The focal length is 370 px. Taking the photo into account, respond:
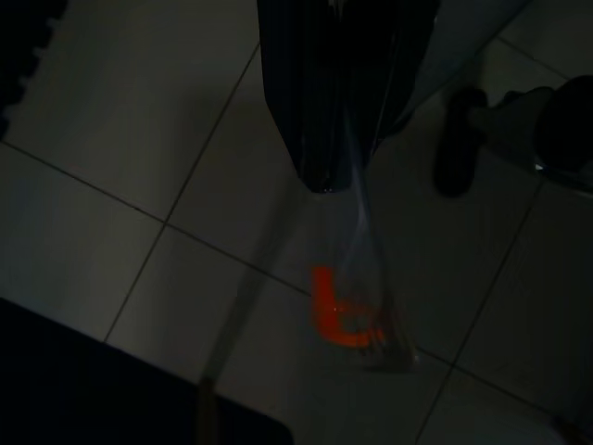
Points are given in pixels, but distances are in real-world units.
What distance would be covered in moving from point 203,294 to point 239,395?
209mm

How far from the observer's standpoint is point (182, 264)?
0.694 metres

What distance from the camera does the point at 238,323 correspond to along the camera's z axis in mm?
704

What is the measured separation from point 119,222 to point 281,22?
70.5cm

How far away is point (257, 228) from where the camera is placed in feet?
2.301

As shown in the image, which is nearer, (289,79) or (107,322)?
(289,79)

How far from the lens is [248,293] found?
703mm

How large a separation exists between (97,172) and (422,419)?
81.1 cm

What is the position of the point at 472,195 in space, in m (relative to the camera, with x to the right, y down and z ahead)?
(0.337, -0.065, 0.706)

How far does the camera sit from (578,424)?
75.7cm

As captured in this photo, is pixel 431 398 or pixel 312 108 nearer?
pixel 312 108

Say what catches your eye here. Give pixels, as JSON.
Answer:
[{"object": "keys", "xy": [345, 316]}]

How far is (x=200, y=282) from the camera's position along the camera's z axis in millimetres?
697

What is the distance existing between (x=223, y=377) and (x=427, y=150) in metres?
0.582

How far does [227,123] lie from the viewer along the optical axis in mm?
692

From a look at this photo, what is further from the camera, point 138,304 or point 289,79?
point 138,304

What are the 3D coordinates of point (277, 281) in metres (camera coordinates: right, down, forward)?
(-0.038, 0.101, 0.707)

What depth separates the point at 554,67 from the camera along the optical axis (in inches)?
28.11
